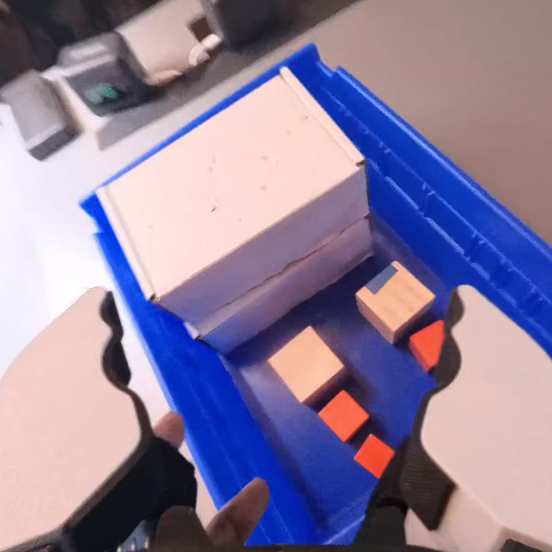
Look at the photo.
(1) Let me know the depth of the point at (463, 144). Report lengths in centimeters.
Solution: Its depth is about 35.8 cm.
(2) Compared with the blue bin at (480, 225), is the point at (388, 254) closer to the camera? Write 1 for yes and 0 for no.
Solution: 0
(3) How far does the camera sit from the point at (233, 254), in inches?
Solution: Depth: 9.6 in.
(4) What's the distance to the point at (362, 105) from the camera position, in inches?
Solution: Estimated at 11.1 in.
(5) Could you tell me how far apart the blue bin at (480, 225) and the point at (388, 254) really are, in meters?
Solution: It comes to 0.100 m.
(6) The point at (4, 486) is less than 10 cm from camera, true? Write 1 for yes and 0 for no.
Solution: 1
